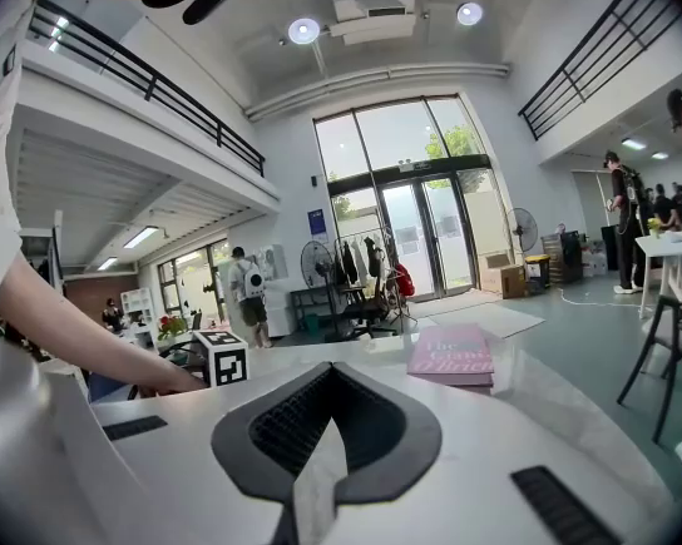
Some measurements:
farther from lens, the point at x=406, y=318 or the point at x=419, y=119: The point at x=419, y=119
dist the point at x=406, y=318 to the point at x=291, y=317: 2.00 m
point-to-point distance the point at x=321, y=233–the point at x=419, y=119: 3.48 m
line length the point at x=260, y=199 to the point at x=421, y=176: 3.18 m
